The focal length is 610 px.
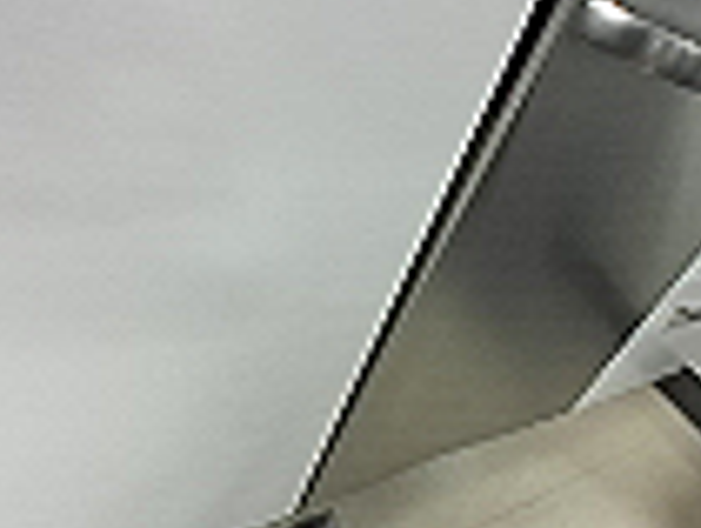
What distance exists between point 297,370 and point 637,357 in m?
0.856

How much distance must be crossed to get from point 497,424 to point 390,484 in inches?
8.27

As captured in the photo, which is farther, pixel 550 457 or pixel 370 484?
pixel 550 457

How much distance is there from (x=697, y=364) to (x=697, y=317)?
13.87 inches

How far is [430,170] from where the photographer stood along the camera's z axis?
487 millimetres

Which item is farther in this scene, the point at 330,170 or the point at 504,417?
the point at 504,417

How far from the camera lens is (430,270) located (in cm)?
57.5

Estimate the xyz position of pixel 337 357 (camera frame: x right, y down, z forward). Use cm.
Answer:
(-1.2, 9.6, 62.5)

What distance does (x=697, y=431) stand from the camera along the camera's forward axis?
1.424 meters

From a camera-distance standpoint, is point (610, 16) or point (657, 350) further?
point (657, 350)

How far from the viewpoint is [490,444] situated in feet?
3.834

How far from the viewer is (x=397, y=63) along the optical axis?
1.334ft

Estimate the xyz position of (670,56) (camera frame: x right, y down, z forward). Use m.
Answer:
(0.250, -0.163, 0.453)

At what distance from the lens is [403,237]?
1.739ft

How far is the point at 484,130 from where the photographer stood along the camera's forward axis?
48.8 centimetres

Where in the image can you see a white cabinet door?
[116,217]

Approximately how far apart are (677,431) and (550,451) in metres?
0.435

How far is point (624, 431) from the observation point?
1333 millimetres
